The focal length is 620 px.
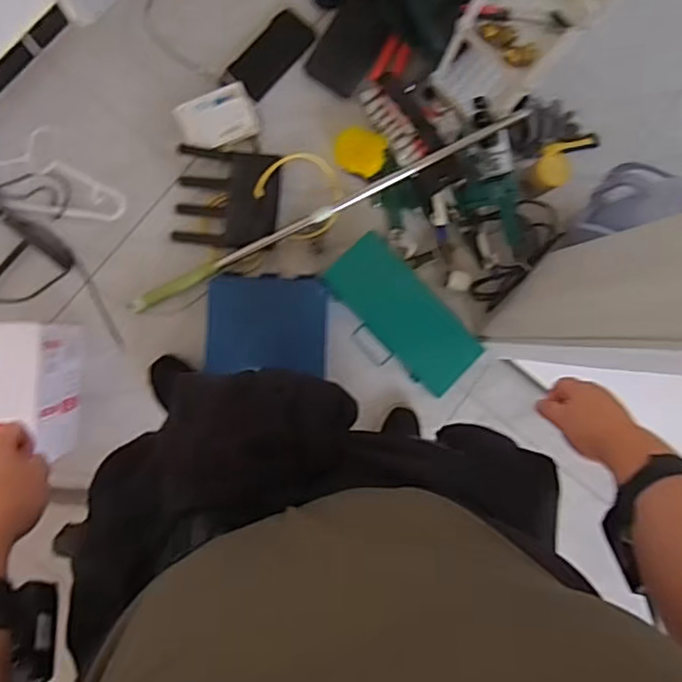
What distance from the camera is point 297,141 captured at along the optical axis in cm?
132.8

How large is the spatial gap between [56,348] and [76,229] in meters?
0.31

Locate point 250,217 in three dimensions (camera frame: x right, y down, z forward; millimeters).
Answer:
(-190, -268, 1312)

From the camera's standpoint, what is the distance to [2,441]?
0.55 metres

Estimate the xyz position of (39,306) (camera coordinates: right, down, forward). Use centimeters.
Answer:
(-60.3, -7.5, 128.2)

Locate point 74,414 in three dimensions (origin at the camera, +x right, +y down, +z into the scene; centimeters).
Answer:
(-51.0, 13.3, 124.8)

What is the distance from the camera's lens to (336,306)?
51.98 inches

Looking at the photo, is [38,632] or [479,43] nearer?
[38,632]

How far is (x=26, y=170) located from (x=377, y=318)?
2.601 ft

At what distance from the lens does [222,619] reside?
1.028 ft

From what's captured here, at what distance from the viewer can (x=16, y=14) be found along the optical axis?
3.843 feet

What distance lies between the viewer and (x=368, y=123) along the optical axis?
1.34 metres

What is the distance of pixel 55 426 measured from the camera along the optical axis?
1.20 meters

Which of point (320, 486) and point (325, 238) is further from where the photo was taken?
point (325, 238)

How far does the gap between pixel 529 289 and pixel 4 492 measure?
102.9cm

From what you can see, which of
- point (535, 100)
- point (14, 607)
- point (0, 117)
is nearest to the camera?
point (14, 607)

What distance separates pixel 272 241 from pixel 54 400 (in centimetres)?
52.0

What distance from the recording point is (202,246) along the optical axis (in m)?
1.32

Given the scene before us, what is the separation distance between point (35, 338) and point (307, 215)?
1.850 feet

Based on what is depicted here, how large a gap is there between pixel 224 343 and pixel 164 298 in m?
0.15

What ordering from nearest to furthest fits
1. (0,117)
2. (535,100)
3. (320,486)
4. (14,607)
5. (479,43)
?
(320,486), (14,607), (479,43), (0,117), (535,100)

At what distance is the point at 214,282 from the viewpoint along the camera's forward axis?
4.297 feet

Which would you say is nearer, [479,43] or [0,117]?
[479,43]
